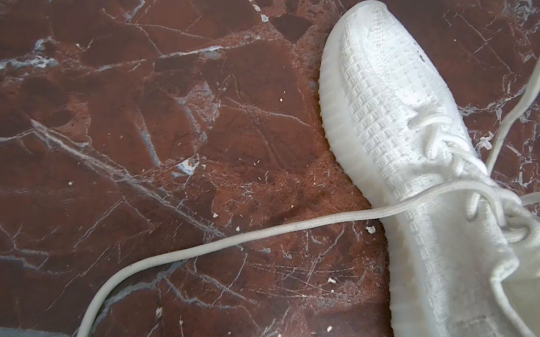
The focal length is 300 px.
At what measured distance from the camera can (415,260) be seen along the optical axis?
0.16 m

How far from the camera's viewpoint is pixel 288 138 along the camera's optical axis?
205 mm

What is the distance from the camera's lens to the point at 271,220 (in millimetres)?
185

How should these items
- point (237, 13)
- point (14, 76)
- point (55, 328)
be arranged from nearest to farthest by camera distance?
1. point (55, 328)
2. point (14, 76)
3. point (237, 13)

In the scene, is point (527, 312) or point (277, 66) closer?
point (527, 312)

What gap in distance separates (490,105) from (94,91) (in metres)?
0.29

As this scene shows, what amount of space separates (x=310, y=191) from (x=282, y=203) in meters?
0.02

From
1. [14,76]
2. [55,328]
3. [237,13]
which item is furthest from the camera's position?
[237,13]

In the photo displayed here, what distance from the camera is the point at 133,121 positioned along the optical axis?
18.3 centimetres

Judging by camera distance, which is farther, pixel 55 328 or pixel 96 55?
pixel 96 55

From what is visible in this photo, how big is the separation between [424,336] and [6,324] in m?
0.21

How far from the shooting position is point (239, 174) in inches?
7.44

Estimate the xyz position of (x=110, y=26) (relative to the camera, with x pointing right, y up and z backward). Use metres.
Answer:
(-0.105, 0.086, -0.198)

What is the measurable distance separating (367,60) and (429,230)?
0.10 meters

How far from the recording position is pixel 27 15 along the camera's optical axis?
18.7 centimetres

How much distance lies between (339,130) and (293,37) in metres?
0.08

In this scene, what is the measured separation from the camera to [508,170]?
0.24 meters

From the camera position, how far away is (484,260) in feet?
0.43

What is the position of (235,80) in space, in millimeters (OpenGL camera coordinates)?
(-24, 55, -208)

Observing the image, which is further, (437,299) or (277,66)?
(277,66)

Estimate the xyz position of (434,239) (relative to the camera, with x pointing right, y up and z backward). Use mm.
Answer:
(84, -34, -157)

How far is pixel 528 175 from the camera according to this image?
24.6cm

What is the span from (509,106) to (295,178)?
0.647 feet
